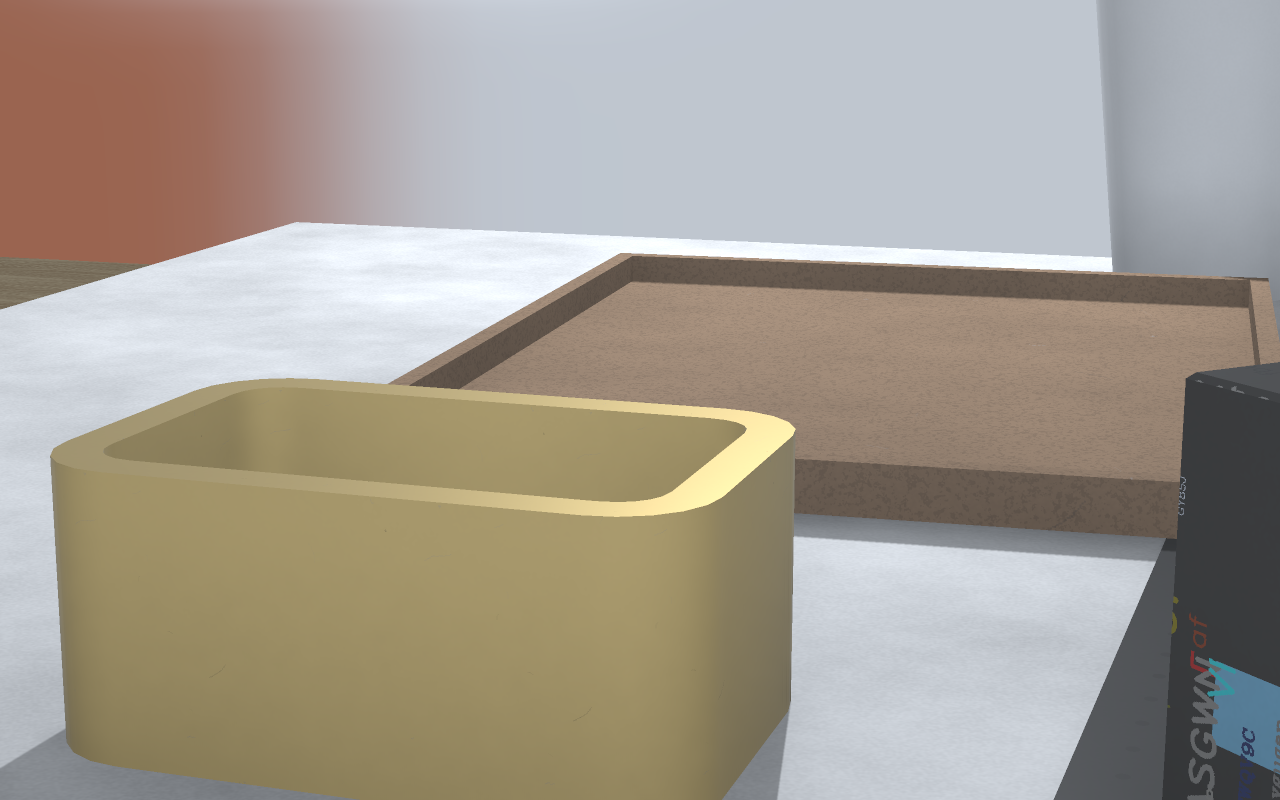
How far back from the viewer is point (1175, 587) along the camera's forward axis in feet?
0.84

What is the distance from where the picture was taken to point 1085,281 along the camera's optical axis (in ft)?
2.14

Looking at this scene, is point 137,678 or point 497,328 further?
point 497,328

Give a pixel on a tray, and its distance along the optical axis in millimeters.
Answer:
(427,591), 283 millimeters

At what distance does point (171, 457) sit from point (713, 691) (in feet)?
0.31

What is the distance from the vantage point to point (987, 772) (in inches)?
11.89

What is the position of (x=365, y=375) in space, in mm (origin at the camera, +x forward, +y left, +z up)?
(566, 71, 6)

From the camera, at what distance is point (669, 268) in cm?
68.2

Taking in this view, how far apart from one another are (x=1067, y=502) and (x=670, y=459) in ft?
0.37

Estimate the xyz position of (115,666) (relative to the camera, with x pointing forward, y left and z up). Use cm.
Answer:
(30.0, 7.2, -3.7)

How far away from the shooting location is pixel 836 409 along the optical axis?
0.51m

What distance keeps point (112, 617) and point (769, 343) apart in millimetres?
308

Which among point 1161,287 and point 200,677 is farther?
point 1161,287

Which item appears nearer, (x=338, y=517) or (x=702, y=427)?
(x=338, y=517)

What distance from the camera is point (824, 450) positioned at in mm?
466

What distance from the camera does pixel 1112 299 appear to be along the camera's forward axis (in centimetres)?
65.0

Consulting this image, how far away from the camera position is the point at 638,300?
2.133 ft

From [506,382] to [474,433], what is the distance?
0.637 feet
